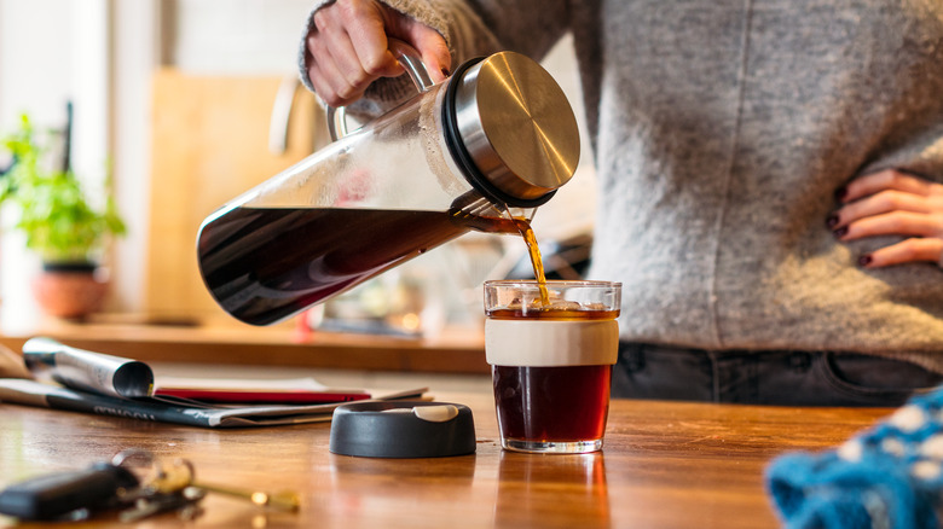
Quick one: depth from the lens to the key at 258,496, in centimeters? Estimated at 78.3 cm.
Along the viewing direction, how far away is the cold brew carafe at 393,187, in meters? It's about 1.002 m away.
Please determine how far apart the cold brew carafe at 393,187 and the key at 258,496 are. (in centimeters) Estimated: 28.4 cm.
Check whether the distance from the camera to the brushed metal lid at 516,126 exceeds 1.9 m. nope
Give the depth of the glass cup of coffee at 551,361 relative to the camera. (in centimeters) I'd estimate 97.6 cm.
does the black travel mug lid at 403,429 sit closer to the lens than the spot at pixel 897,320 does yep
